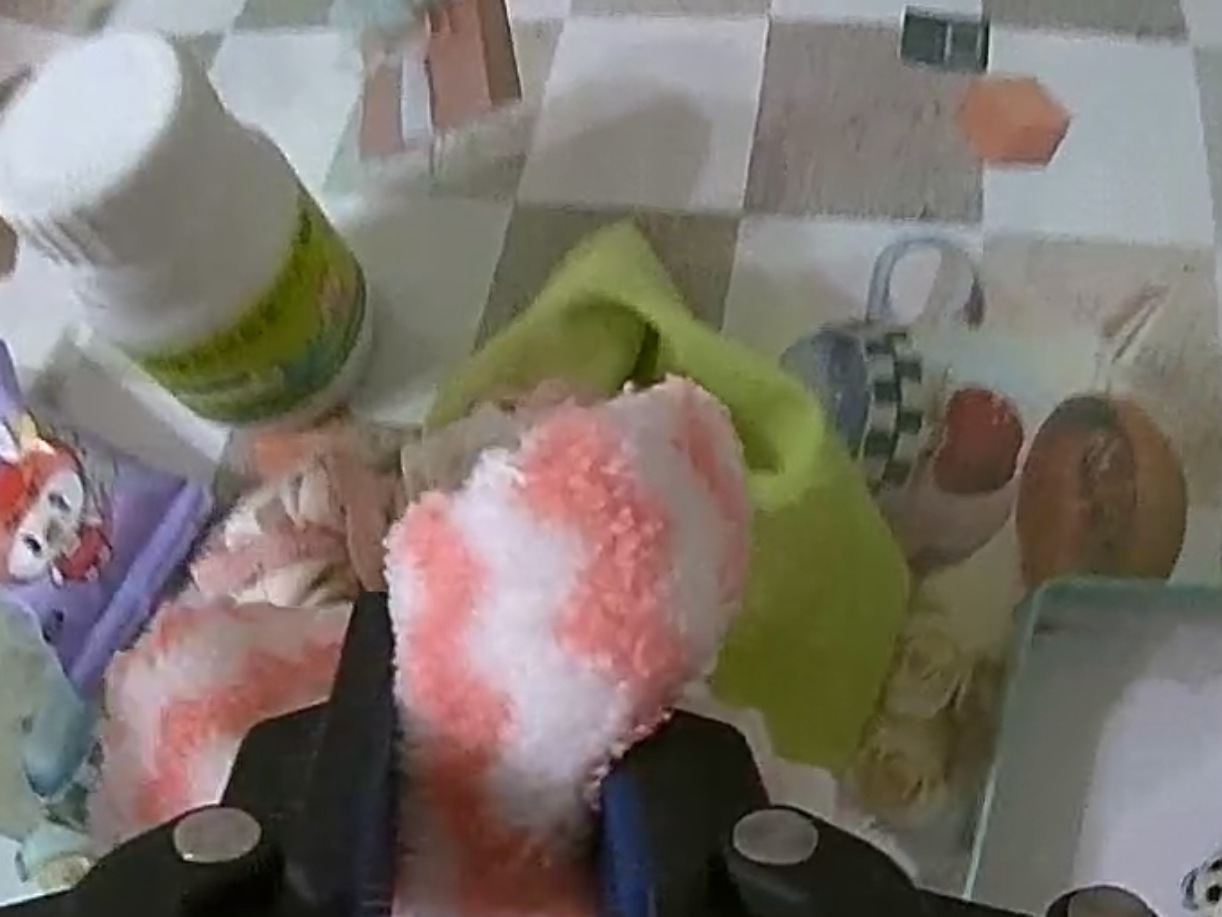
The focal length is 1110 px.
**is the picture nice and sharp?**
no, it's rather soft and blurry.

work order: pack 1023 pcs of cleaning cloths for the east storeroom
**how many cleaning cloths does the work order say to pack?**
1023 pcs

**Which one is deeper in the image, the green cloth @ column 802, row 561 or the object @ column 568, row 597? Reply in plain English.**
Between the green cloth @ column 802, row 561 and the object @ column 568, row 597, the one that lies farther from the camera is the green cloth.

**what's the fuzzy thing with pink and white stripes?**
it's a piece of fluffy striped fabric held in the gripper.

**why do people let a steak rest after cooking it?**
resting lets the juices settle back into the meat so fewer run out when it's cut.

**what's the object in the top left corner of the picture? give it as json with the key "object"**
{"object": "white bottle"}

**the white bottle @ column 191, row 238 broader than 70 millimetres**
No

